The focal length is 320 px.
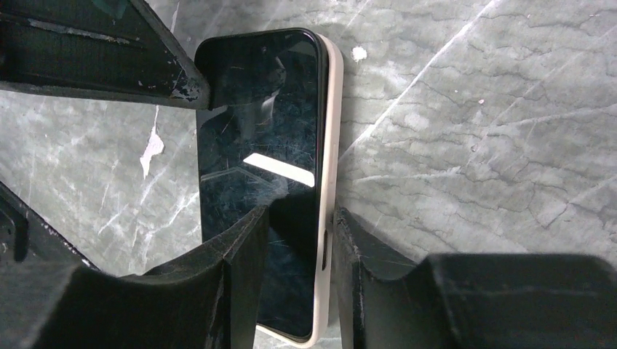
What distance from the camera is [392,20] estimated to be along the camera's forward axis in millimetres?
134

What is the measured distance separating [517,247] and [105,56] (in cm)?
18.3

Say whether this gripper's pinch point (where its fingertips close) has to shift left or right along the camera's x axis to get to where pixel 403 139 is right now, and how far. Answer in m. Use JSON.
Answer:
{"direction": "right", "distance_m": 0.045}

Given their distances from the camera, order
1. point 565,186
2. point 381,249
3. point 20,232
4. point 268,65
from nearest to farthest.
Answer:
1. point 381,249
2. point 565,186
3. point 268,65
4. point 20,232

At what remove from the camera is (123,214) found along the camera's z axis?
0.772 feet

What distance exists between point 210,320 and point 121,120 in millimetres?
207

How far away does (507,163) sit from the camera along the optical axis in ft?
0.40

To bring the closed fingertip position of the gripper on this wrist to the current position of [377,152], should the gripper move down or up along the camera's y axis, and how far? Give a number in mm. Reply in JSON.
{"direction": "up", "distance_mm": 28}

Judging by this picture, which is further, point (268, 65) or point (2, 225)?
point (2, 225)

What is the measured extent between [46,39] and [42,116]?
0.20 meters

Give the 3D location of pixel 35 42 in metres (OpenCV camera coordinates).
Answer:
(-0.102, -0.048, 0.115)

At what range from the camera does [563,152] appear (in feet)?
0.38

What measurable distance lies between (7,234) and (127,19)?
1.013ft

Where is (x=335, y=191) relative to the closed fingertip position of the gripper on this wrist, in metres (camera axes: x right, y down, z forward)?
(0.016, -0.010, 0.001)

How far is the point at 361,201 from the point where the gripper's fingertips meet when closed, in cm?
2.9

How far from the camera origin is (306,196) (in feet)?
0.47

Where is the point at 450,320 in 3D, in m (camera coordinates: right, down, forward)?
(0.013, 0.014, 0.031)

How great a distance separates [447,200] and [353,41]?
0.267 feet

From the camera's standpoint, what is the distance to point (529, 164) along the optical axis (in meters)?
0.12

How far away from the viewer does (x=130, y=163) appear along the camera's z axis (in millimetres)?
223

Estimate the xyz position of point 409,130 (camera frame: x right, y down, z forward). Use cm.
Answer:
(4.2, -1.9, 13.7)

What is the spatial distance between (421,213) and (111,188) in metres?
0.22

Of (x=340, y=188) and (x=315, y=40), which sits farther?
(x=340, y=188)

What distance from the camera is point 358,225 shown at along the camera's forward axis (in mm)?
112

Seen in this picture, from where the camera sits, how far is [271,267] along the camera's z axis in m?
0.16

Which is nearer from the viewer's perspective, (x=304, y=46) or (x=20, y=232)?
(x=304, y=46)

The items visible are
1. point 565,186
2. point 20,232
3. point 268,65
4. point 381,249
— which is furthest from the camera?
point 20,232
